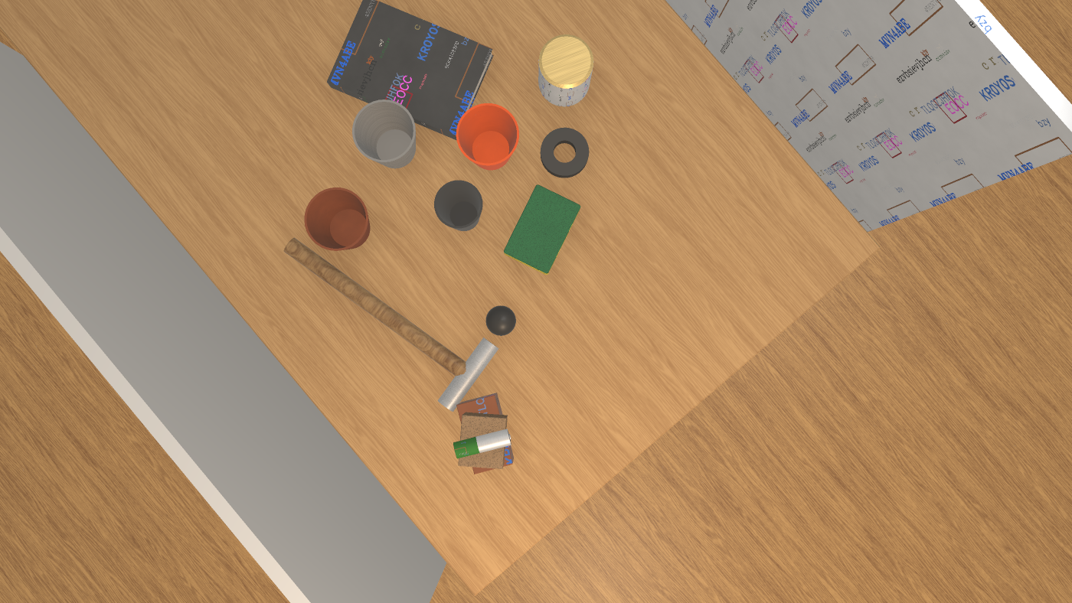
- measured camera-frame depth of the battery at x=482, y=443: 1.3 m
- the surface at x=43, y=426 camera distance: 2.3 m
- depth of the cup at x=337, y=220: 1.5 m
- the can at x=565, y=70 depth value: 1.4 m
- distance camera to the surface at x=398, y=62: 1.5 m
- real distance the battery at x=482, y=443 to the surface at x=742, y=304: 0.4 m
